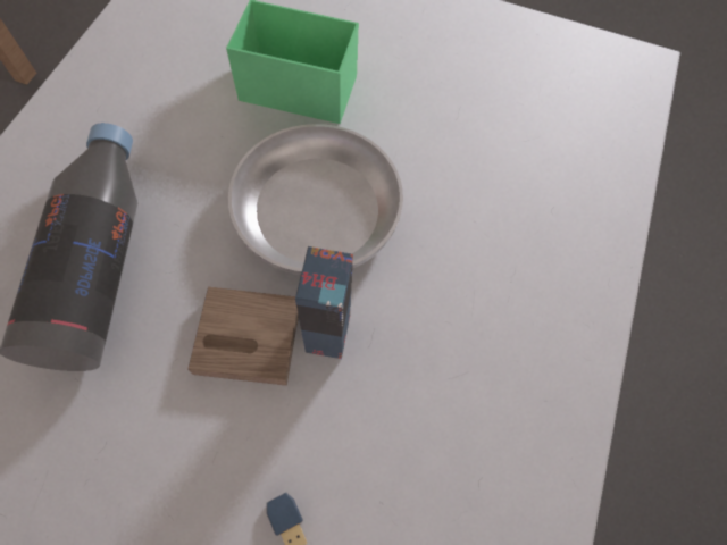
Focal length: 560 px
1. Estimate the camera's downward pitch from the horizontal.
65 degrees.
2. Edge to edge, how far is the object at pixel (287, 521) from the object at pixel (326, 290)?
8.9 centimetres.
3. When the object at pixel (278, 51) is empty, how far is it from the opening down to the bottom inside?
5.5 centimetres.
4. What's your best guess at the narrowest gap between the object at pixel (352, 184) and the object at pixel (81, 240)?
6.4 centimetres.
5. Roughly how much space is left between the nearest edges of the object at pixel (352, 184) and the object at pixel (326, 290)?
1.8 centimetres.
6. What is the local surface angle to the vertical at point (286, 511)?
90 degrees.
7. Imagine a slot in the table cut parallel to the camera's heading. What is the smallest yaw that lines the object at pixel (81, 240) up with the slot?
3 degrees.
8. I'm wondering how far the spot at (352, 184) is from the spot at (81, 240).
19.7 centimetres.
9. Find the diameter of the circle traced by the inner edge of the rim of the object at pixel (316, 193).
12.3 centimetres.
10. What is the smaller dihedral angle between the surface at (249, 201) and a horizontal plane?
35 degrees.
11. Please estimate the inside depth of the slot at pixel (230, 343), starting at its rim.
0.5 centimetres.
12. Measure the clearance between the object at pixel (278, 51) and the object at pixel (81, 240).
9.3 centimetres.
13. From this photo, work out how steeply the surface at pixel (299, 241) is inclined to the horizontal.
0 degrees.
